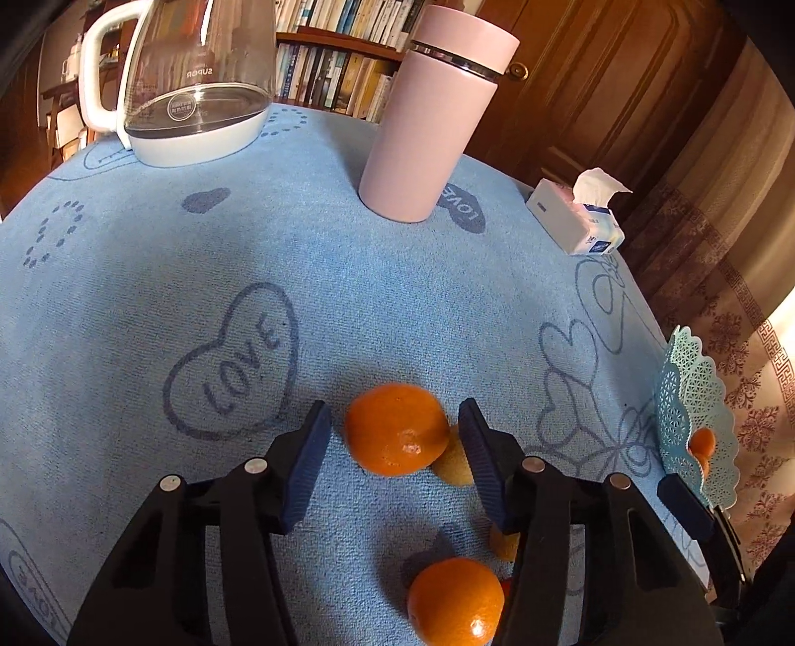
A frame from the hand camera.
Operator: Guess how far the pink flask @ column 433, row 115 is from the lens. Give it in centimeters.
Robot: Somewhere near 15 centimeters.
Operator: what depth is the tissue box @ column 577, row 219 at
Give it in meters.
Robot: I'd estimate 0.28 meters.
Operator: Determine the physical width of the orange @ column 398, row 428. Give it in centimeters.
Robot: About 4 centimeters across.
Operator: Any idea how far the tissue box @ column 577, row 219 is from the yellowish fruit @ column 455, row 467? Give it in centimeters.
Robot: Roughly 30 centimeters.
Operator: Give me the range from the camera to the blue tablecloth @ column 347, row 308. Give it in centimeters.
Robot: Roughly 16 centimeters from the viewpoint.
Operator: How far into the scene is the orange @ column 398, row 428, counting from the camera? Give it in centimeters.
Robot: Maybe 11 centimeters.
